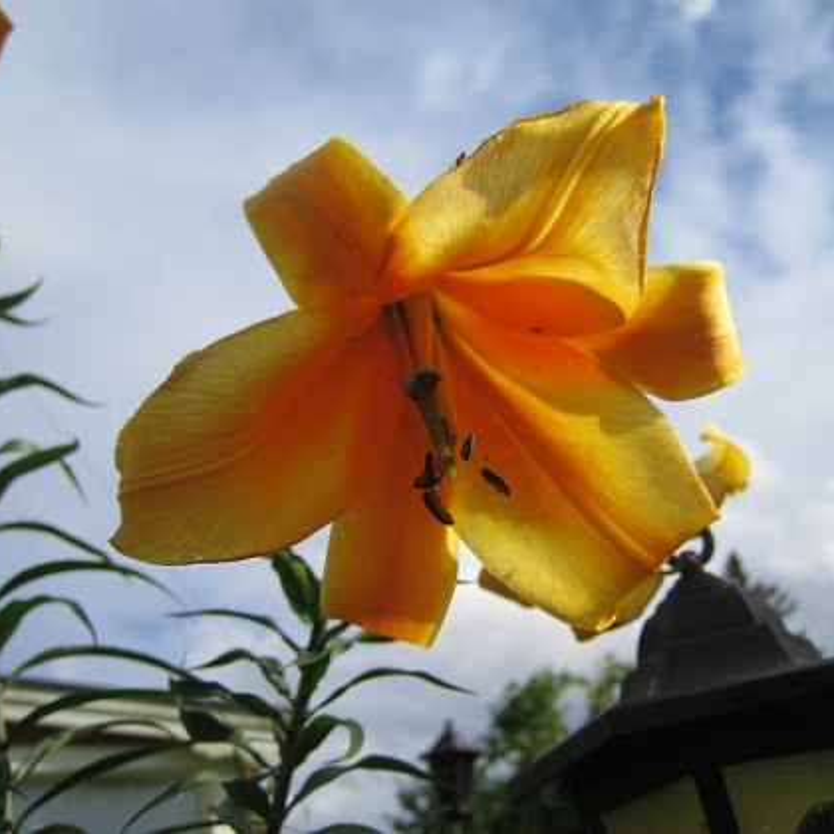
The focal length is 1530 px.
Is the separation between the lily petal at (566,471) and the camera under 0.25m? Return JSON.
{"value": false}
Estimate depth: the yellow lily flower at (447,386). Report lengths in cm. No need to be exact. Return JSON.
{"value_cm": 40}
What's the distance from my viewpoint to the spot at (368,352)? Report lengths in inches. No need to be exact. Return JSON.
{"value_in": 15}
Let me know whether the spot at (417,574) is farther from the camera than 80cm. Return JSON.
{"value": false}
